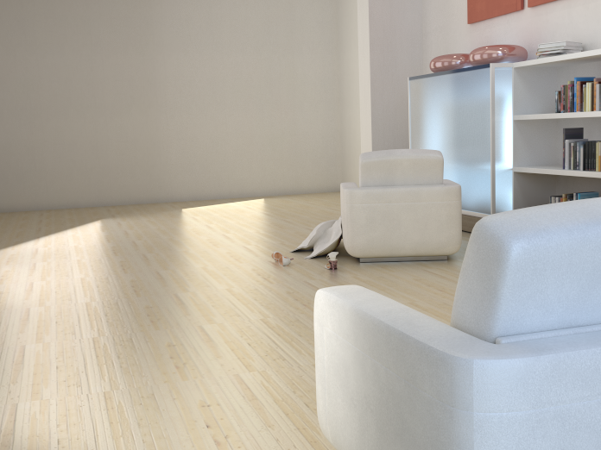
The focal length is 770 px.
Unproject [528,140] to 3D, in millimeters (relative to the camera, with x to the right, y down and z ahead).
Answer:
(2075, -765, 6962)

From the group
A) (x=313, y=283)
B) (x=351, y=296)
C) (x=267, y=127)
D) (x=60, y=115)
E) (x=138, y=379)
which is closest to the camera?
(x=351, y=296)

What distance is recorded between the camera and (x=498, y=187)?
22.7 feet

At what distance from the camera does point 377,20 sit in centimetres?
919

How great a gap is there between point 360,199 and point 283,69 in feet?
22.0

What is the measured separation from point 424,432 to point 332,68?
36.0 ft

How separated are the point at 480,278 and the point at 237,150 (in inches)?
410

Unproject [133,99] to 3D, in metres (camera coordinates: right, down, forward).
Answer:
(-2.48, -1.87, 11.35)

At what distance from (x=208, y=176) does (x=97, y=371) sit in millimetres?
8541

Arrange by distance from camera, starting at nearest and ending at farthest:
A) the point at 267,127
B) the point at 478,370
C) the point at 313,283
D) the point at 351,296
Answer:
the point at 478,370 → the point at 351,296 → the point at 313,283 → the point at 267,127

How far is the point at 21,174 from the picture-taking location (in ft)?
36.0

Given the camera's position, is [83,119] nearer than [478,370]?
No

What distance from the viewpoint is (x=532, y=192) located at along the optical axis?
7.03 meters

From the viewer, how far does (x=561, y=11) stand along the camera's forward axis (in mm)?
6844

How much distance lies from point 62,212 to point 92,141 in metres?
1.22

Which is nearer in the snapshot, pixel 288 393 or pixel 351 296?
pixel 351 296

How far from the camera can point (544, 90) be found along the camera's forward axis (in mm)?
6956

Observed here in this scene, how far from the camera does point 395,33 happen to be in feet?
30.4

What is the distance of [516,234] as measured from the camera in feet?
5.28

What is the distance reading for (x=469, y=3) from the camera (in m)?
8.24

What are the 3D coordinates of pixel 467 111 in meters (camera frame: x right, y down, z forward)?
(1.57, -1.07, 7.20)

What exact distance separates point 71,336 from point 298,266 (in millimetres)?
2177

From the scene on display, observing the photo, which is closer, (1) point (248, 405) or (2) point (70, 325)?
(1) point (248, 405)
